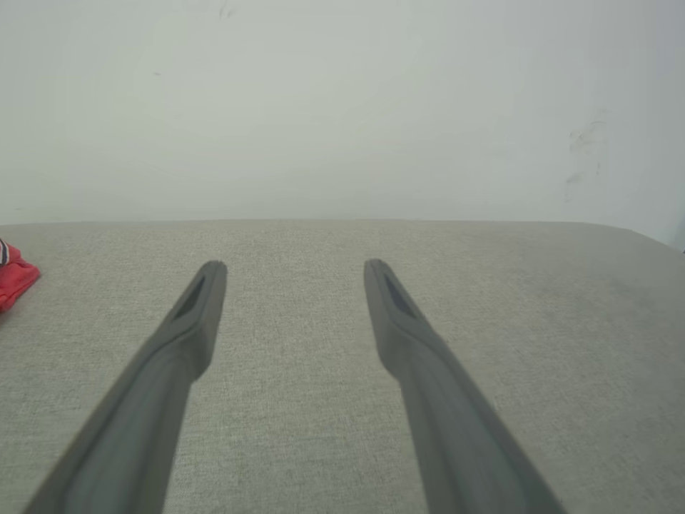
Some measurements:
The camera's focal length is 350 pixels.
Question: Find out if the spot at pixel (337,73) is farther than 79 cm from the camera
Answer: Nope

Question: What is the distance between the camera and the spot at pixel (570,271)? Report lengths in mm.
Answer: The depth of the spot at pixel (570,271) is 431 mm.

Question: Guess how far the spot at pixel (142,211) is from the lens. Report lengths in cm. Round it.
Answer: From the lens, the spot at pixel (142,211) is about 60 cm away.

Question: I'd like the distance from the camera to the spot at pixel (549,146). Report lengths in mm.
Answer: The spot at pixel (549,146) has a depth from the camera of 744 mm.

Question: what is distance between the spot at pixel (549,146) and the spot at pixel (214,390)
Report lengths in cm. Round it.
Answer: A string stretched from the spot at pixel (549,146) to the spot at pixel (214,390) would measure 80 cm.

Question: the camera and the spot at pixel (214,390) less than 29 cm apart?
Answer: Yep

